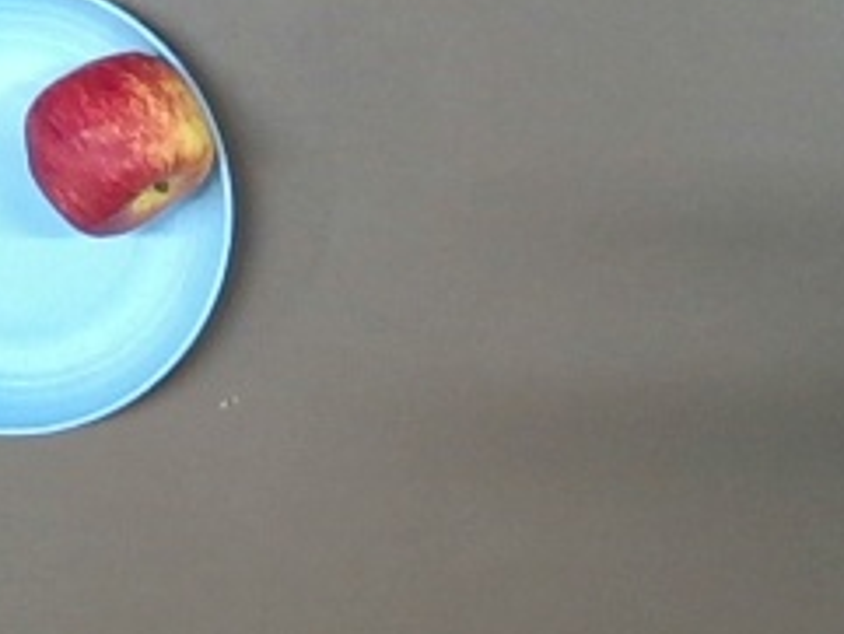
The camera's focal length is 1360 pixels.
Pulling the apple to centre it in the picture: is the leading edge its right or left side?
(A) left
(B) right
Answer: B
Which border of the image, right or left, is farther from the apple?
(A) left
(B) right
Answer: B
